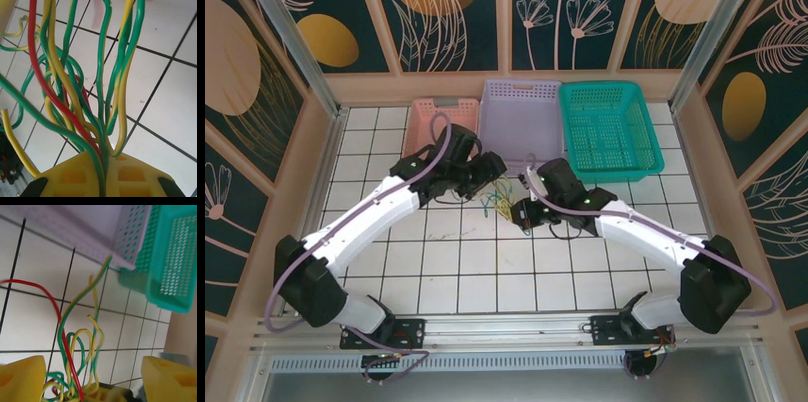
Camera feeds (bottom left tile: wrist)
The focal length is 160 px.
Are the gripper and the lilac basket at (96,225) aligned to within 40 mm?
No.
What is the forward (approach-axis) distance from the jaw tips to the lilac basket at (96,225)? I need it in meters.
0.312
